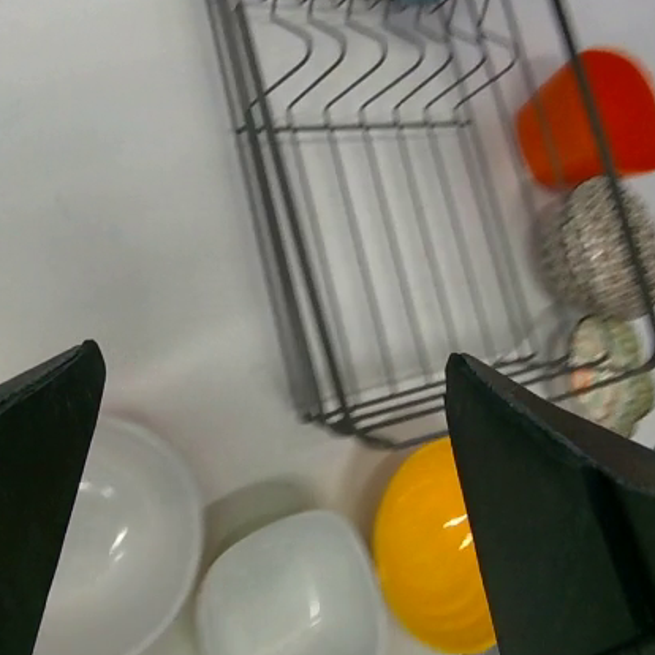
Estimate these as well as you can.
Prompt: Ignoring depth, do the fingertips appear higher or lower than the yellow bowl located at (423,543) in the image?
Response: Higher.

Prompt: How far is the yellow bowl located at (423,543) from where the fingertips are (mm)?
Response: 300 mm.

